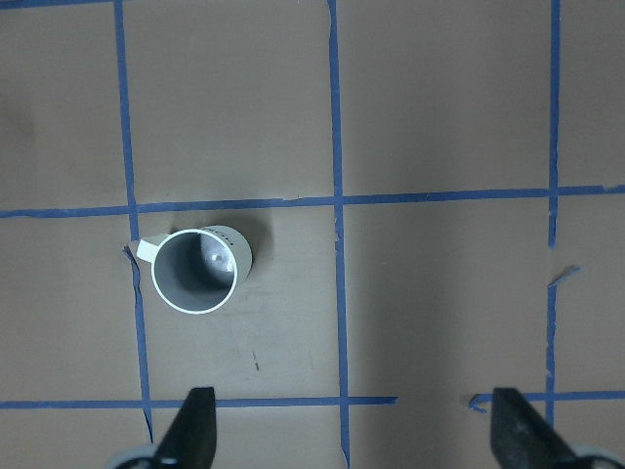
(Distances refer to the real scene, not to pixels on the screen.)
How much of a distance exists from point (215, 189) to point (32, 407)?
36.0 centimetres

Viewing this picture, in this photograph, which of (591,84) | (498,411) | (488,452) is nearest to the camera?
(498,411)

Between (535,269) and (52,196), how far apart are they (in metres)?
0.57

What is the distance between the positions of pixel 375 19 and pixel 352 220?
0.729 ft

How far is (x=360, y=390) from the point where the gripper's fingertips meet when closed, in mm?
403

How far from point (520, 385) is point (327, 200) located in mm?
312

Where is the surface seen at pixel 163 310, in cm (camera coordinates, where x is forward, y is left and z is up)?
(54.3, 18.1, -8.8)

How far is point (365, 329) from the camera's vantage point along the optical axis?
1.748 feet

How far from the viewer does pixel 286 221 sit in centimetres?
52.5

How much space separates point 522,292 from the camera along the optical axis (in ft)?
1.70

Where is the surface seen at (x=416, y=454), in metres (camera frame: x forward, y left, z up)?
(0.545, -0.122, -0.263)

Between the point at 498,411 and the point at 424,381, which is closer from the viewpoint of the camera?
the point at 498,411

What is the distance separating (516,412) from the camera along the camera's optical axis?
0.13 metres

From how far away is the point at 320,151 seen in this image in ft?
1.69

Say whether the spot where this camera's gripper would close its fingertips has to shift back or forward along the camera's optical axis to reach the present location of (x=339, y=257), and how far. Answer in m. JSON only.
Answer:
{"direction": "forward", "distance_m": 0.365}

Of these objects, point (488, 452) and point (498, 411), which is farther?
point (488, 452)

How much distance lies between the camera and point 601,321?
1.698ft

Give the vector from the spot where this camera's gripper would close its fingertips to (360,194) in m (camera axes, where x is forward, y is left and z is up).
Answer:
(0.357, -0.040, 0.105)

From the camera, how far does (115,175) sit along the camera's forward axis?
1.732 feet

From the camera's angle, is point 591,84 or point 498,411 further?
point 591,84

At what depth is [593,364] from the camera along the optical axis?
52.3 centimetres

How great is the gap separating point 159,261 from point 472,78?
15.16 inches

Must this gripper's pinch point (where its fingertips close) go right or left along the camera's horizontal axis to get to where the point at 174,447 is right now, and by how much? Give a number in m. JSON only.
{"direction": "left", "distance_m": 0.047}

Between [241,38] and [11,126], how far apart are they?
0.29 meters

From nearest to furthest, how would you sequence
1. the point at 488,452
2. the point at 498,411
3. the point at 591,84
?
the point at 498,411
the point at 591,84
the point at 488,452

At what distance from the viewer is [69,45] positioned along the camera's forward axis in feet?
1.69

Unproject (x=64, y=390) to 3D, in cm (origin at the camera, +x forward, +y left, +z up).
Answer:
(55.8, 30.9, -19.0)
